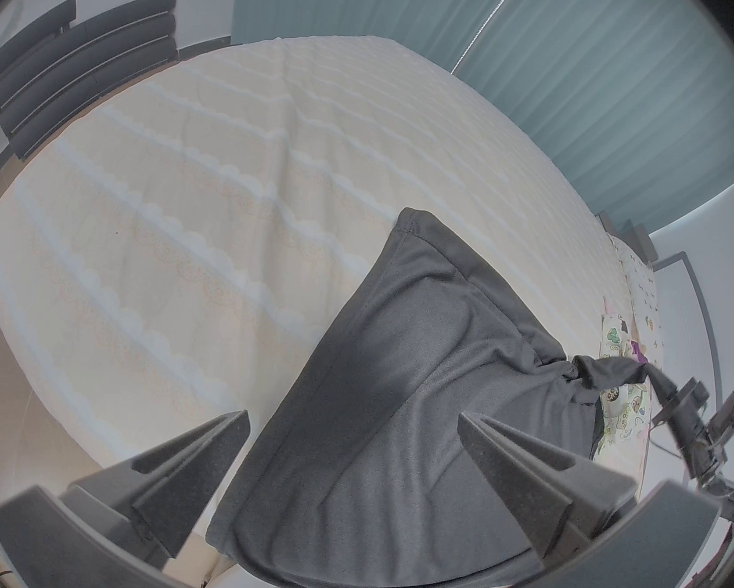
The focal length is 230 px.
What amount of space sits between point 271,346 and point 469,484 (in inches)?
8.39

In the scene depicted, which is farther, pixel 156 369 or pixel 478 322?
pixel 478 322

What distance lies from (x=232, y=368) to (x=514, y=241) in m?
0.405

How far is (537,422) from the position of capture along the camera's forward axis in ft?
0.720

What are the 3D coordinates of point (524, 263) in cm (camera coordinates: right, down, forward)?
(24.6, -4.9, 31.9)

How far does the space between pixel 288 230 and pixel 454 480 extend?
26.0cm

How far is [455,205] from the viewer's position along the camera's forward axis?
0.290m

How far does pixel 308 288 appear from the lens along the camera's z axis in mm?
172

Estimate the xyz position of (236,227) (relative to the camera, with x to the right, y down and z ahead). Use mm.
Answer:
(-105, -55, 165)

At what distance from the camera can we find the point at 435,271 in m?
0.218

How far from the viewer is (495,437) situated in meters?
0.065

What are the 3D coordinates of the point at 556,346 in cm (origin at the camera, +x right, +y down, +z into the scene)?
(28.0, 7.2, 27.5)

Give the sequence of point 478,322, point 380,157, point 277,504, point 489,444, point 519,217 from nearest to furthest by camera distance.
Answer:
point 489,444 → point 277,504 → point 478,322 → point 380,157 → point 519,217

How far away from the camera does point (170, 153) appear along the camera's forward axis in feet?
0.535

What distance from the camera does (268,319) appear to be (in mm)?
152

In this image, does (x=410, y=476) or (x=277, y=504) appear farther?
(x=410, y=476)

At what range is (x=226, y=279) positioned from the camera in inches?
5.89

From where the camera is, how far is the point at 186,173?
0.536 ft

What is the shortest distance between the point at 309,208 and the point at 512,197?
0.410 m

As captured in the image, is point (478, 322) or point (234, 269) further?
point (478, 322)

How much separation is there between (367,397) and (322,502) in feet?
0.272

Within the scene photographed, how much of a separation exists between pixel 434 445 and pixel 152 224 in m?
0.296

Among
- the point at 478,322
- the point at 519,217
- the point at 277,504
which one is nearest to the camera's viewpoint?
the point at 277,504
